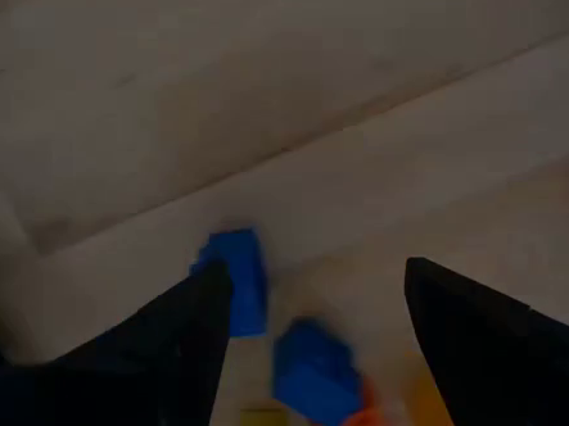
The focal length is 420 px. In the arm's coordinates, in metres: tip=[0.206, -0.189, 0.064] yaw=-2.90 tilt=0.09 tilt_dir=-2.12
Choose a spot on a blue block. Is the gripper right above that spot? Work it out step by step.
Blue block: pixel (316, 379)
Where the gripper would land: (298, 199)
Error right in the image ~ 0.004 m
Error up in the image ~ -0.066 m
Image right, in the arm's axes = (cos(yaw), sin(yaw)) = (cos(-2.90), sin(-2.90)) = (-0.971, -0.239)
Image up, in the arm's axes = (-sin(yaw), cos(yaw)) = (0.239, -0.971)
Move = error right * image right + error up * image up = 0.004 * (-0.971, -0.239) + (-0.066) * (0.239, -0.971) = (-0.020, 0.063) m
Goal = tip + move = (0.206, -0.189) + (-0.020, 0.063) = (0.186, -0.126) m
Distance to move = sqrt((-0.020)**2 + 0.063**2) = 0.066 m
Lined up (within 0.02 m)? 0.066 >= 0.02, so no
